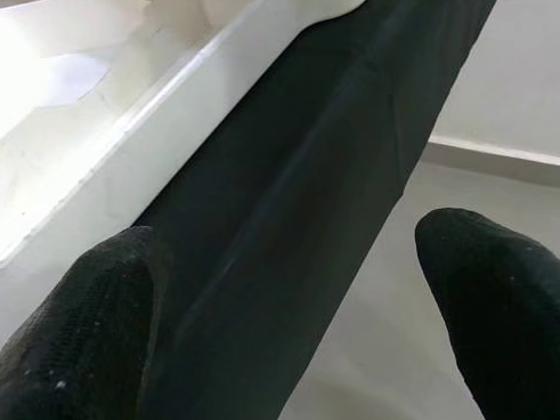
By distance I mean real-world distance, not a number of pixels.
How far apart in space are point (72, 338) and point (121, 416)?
0.014m

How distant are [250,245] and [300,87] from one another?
8.6cm

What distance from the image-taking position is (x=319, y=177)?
212 mm

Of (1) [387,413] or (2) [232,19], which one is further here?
(1) [387,413]

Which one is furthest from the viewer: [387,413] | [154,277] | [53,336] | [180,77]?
[387,413]

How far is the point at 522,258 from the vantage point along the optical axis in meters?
0.073

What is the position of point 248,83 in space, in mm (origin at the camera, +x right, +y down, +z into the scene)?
(-16, -61, 223)

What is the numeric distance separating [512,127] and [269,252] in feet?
2.666

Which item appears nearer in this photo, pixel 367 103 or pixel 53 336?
pixel 53 336

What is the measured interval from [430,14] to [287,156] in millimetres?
134

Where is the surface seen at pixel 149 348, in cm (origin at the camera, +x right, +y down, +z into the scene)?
(-2.3, 2.5, 8.4)

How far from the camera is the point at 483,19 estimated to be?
359mm

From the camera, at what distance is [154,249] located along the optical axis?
0.092 m

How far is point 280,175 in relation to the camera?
0.658ft

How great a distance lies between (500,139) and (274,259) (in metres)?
0.827

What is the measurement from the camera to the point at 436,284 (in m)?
0.095

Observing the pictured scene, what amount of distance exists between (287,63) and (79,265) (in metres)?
0.185

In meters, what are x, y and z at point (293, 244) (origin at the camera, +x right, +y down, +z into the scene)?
(0.006, 0.015, 0.203)

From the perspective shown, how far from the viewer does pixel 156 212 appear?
0.632ft

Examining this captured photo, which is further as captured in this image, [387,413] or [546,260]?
[387,413]

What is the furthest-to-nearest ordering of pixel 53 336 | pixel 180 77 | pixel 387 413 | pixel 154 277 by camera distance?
pixel 387 413, pixel 180 77, pixel 154 277, pixel 53 336

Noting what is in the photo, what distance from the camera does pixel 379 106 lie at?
240mm

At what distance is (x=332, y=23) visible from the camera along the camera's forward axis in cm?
24.7
